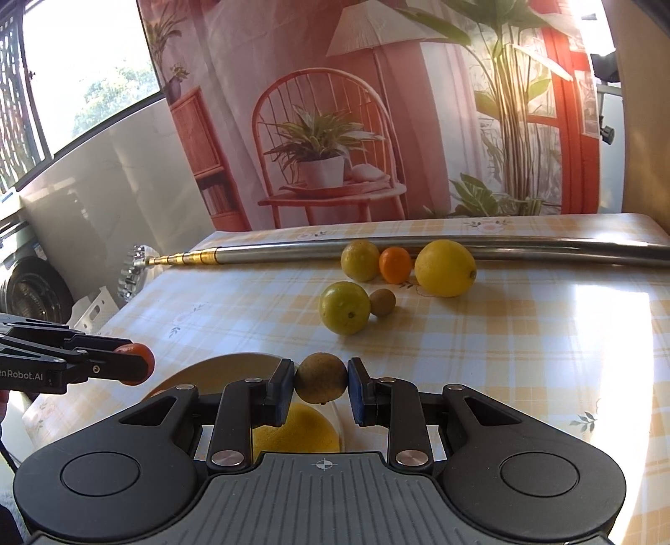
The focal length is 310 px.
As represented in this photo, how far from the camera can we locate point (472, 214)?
0.777m

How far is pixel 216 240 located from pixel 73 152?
1.242m

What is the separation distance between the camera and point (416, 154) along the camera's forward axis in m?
0.753

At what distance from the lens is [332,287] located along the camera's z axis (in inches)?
12.65

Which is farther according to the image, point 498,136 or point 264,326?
point 498,136

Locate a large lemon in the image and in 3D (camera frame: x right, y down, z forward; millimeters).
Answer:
(444, 268), at (127, -26, 306)

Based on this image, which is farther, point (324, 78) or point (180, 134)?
point (180, 134)

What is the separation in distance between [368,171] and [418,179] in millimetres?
143

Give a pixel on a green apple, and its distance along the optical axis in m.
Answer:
(344, 307), 0.310 m

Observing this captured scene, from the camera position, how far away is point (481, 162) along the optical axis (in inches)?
26.93

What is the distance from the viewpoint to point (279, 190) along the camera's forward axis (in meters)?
1.035

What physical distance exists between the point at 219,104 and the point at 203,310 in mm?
837

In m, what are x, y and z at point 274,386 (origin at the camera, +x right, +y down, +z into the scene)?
(-0.016, 0.031, 0.101)

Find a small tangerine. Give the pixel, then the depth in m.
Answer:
[395, 263], 0.370 m

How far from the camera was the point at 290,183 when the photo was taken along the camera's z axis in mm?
998

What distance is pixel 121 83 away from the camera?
126.1cm

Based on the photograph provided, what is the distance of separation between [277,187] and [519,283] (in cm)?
88.5

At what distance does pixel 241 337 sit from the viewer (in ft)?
1.235

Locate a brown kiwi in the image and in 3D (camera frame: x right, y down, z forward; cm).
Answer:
(321,377), at (0.0, 3.4, 12.7)

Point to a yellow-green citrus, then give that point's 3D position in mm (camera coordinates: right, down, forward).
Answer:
(359, 260), at (48, -41, 389)

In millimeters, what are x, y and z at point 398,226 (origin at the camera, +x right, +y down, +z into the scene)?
(139, -121, 545)

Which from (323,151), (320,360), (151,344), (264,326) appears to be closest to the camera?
(320,360)
